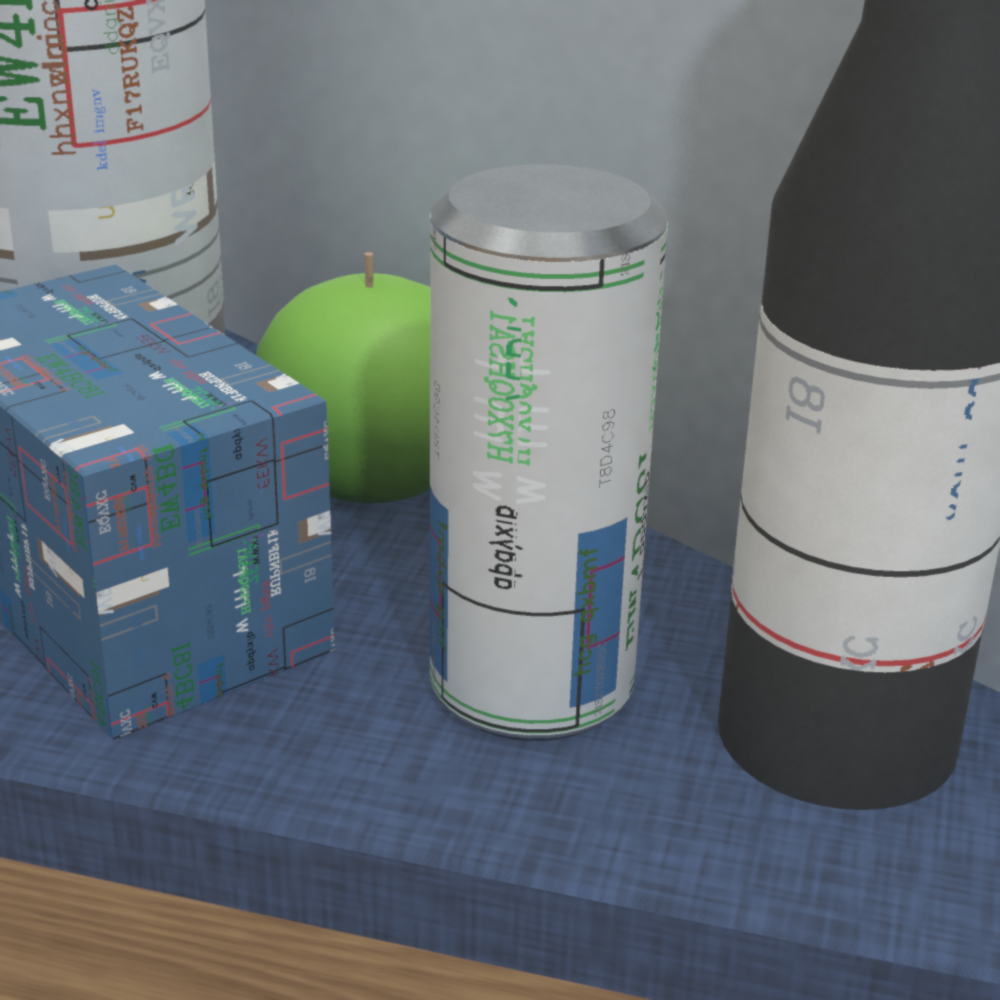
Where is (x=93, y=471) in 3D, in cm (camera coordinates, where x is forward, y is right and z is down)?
(38.6, -9.2, -0.6)

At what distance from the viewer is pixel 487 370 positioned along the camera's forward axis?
37.4 cm

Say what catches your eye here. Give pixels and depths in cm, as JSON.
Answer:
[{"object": "can", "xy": [540, 443], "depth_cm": 37.9}]

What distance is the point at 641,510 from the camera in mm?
405

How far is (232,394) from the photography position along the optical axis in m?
0.420

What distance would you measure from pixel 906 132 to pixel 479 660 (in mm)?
160

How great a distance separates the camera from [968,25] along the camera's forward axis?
12.89 inches

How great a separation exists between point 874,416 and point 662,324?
0.455 feet

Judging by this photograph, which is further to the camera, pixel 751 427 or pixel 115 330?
pixel 115 330

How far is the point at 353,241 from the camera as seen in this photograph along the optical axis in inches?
22.43

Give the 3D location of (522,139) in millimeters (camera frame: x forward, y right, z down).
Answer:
(499, 7, -106)

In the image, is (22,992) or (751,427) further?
(22,992)

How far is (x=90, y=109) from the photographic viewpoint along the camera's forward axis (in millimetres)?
484

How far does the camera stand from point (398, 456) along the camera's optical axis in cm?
49.4

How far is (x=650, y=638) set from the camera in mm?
466

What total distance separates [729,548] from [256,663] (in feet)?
0.475

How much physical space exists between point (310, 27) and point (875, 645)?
11.32 inches

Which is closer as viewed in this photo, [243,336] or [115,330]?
[115,330]
